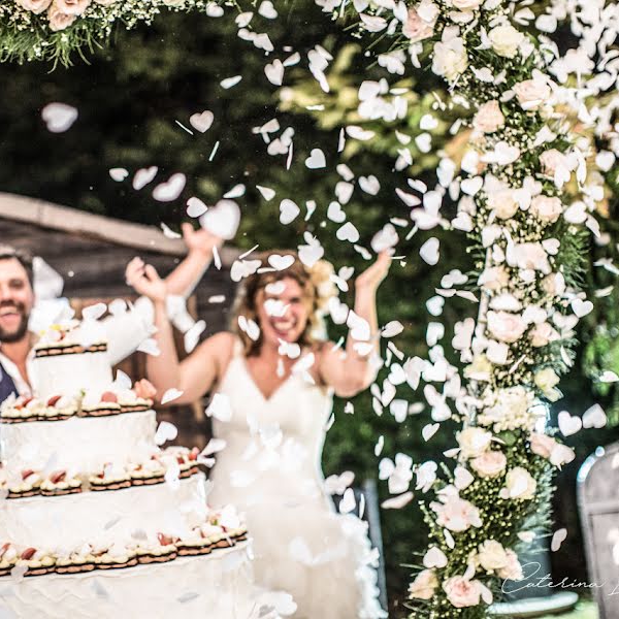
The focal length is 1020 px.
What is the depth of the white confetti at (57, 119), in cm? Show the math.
Opposite edges: (40, 114), (78, 114)
Actual size ≈ 16.1 cm
Apparent size = 78 - 40 = 38 px
Distance = focal length * actual size / apparent size = 1020 * 16.1 / 38 = 432.2 cm
